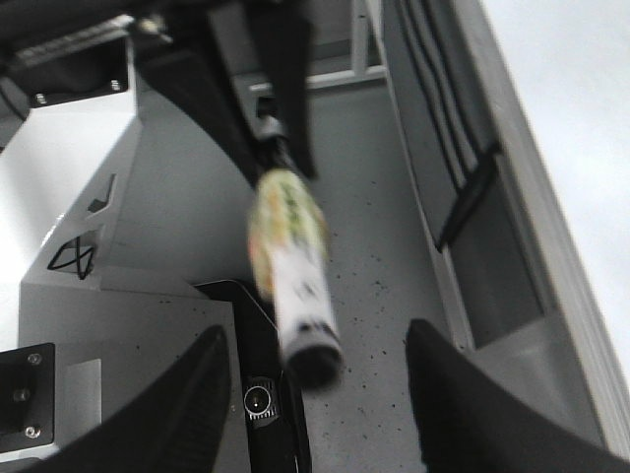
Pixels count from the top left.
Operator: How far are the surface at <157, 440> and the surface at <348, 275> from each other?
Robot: 107.3 centimetres or so.
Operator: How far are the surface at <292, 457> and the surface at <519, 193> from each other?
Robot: 75.5 centimetres or so.
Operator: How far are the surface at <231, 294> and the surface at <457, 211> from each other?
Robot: 56.7 centimetres or so.
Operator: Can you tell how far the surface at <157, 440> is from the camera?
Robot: Looks like 6.8 centimetres.
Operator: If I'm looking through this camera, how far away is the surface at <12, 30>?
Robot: Approximately 14.9 centimetres.
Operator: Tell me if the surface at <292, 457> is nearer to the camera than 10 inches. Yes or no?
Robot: No.
